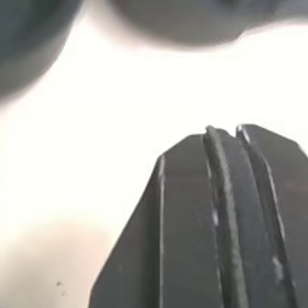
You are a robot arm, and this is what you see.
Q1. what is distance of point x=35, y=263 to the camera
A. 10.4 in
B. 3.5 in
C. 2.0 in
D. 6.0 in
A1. D. 6.0 in

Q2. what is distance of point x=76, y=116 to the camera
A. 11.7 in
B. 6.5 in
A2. B. 6.5 in

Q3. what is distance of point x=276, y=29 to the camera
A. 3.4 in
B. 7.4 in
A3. B. 7.4 in

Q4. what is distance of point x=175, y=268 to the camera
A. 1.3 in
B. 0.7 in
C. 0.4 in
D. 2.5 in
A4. D. 2.5 in

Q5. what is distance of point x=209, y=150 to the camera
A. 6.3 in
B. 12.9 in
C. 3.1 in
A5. C. 3.1 in

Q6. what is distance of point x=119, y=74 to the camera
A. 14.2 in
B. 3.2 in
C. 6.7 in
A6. C. 6.7 in

